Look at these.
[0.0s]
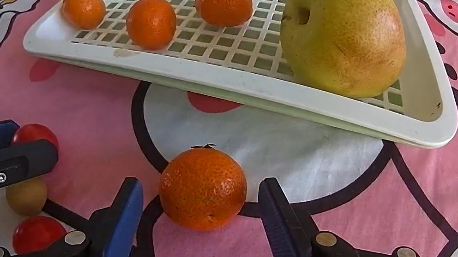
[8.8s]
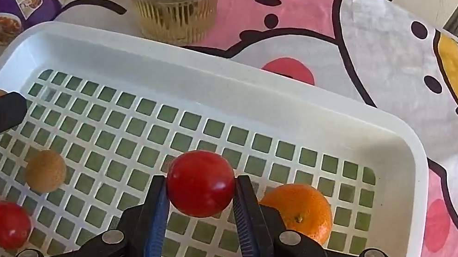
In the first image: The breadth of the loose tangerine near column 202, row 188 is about 3.8 cm.
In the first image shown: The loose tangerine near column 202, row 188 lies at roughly 11.3 cm from the camera.
